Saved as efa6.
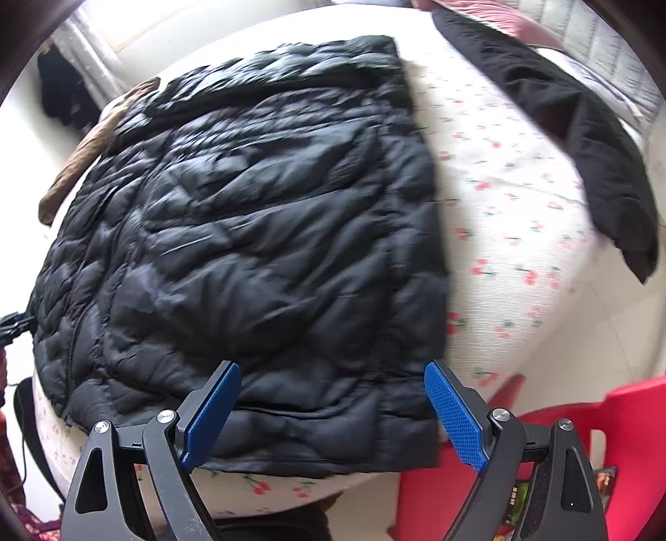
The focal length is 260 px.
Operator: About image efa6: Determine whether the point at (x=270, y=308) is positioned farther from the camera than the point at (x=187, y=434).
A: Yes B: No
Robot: A: Yes
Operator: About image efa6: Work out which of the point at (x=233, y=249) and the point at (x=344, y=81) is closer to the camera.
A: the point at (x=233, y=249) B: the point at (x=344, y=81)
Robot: A: the point at (x=233, y=249)
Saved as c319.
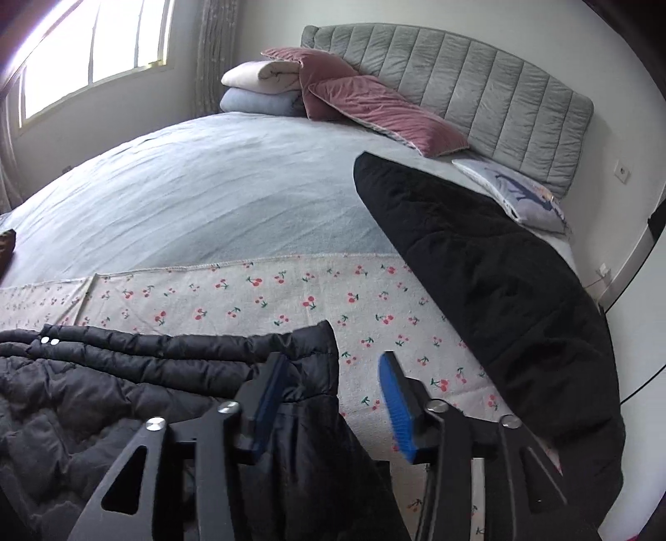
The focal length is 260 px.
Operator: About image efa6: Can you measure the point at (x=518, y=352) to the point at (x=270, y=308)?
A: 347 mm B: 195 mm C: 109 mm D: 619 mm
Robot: B: 195 mm
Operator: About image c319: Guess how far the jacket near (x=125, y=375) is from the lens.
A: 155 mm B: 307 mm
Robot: A: 155 mm
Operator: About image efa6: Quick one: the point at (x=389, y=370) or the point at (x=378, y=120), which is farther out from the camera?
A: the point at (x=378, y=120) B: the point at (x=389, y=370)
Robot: A: the point at (x=378, y=120)
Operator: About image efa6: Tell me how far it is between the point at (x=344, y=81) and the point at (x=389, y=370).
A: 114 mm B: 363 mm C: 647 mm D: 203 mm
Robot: B: 363 mm
